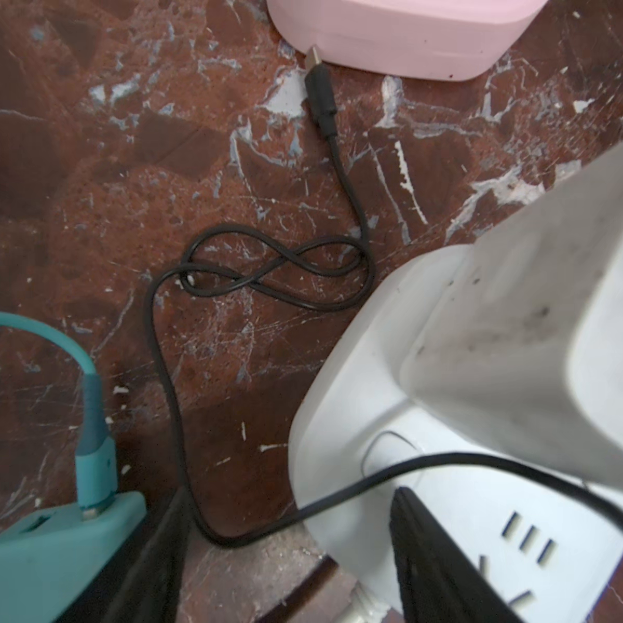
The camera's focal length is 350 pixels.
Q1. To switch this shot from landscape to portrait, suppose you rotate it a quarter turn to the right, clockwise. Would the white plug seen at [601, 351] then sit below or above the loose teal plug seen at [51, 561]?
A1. below

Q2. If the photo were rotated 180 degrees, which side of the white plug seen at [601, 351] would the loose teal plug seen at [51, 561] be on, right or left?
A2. right

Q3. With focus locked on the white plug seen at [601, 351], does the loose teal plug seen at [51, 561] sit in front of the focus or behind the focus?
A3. behind the focus

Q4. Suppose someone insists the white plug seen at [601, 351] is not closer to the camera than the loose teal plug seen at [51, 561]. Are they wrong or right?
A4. wrong

